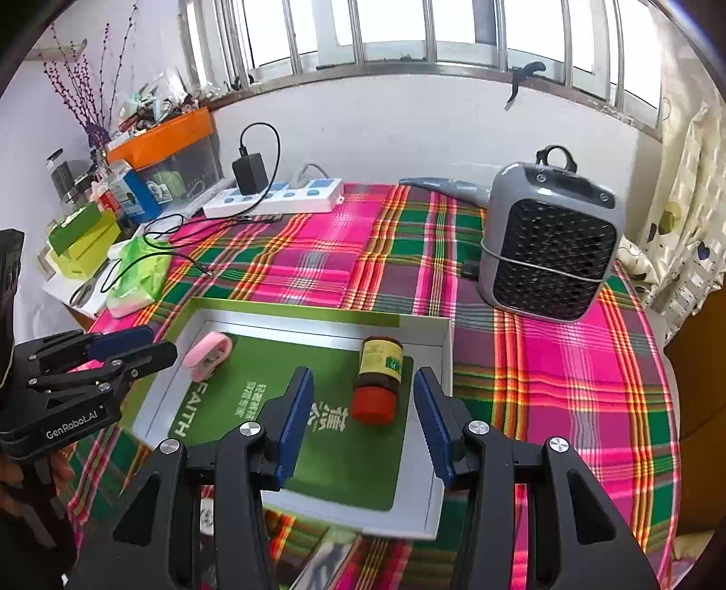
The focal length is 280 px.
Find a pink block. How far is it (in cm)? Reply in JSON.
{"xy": [209, 354], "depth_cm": 21.2}
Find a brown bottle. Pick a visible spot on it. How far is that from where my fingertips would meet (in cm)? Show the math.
Where the fingertips would meet: pixel (363, 381), depth ≈ 12.9 cm
Brown bottle: pixel (379, 376), depth ≈ 17.0 cm
Ahead = object depth - fingertip depth = 17.0 - 12.9 = 4.1 cm
Right of the fingertips ≈ 1.0 cm
Down from the fingertips ≈ 0.8 cm
Total distance = sqrt(ahead^2 + right^2 + down^2) = sqrt(4.1^2 + 1.0^2 + 0.8^2) = 4.3 cm
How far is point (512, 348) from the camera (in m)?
0.204
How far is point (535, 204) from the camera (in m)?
0.153
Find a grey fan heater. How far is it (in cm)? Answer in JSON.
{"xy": [549, 245], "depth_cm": 16.5}
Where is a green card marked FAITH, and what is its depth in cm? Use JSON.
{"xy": [344, 454], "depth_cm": 16.6}
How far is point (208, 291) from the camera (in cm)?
29.2
